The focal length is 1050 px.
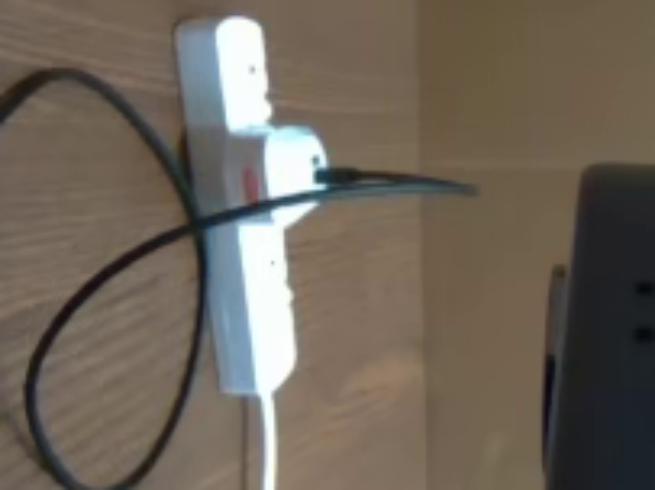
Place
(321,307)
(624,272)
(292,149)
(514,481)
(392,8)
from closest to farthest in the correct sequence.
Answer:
(624,272)
(292,149)
(321,307)
(392,8)
(514,481)

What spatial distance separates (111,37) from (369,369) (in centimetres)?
41.9

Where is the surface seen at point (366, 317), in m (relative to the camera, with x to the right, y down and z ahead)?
(0.034, 0.059, 0.861)

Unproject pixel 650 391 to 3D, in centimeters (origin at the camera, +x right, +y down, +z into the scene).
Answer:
(2.8, 1.3, 8.9)

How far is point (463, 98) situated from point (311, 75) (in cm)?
27.3

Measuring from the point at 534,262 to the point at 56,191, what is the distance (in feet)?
1.933

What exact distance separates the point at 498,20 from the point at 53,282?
60.0cm

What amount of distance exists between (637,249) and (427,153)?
2.959 feet

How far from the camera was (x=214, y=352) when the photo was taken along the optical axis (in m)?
0.611

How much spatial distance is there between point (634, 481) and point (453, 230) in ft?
3.047

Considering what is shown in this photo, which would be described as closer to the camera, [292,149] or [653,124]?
[292,149]

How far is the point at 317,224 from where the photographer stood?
763 mm

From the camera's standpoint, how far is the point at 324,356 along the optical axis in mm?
774

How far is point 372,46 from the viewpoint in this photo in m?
0.867

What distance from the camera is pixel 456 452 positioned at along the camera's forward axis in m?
1.031

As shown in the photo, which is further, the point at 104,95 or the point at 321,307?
the point at 321,307

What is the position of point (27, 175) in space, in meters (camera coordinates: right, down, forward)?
(-0.115, -0.026, 0.461)

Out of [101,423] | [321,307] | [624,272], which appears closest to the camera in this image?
[624,272]

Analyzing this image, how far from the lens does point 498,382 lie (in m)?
1.008

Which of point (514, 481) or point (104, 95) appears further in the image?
point (514, 481)

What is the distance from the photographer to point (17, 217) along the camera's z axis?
17.95 inches

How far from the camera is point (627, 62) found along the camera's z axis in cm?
93.2

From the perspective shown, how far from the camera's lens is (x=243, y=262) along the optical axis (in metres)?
0.597
